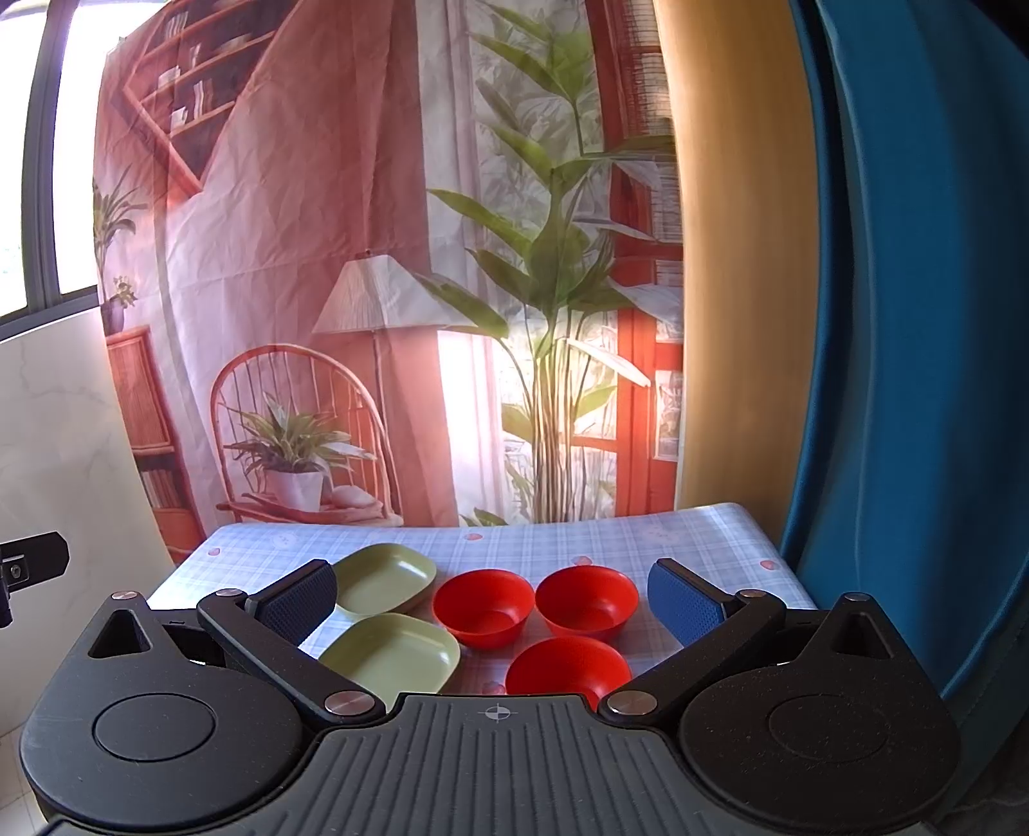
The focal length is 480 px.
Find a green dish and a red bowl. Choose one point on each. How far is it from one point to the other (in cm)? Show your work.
Green dish: pixel (394, 654), depth ≈ 51.7 cm
Red bowl: pixel (483, 608), depth ≈ 58.0 cm
Gap in the image plane ≈ 11.1 cm
Depth gap = 58.0 − 51.7 = 6.3 cm
Distance = √(gap in the image plane² + depth gap²) = √(11.1² + 6.3²) = 12.8 cm
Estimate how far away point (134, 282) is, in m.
0.82
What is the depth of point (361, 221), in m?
0.71
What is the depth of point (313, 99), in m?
0.63
